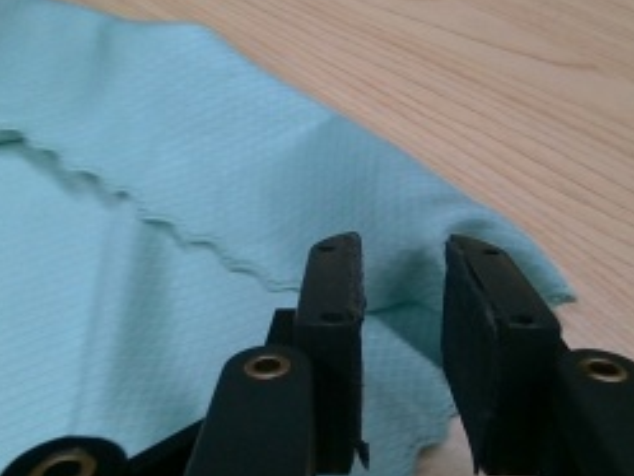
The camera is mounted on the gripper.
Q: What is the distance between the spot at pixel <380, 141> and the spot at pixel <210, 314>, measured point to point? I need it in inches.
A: 2.6 inches
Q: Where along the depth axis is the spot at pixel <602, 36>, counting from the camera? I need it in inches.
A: 7.8 inches
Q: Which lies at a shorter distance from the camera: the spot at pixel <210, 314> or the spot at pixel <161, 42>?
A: the spot at pixel <210, 314>
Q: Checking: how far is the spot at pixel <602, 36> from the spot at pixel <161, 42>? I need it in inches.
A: 6.1 inches
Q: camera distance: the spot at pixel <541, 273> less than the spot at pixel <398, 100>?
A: yep
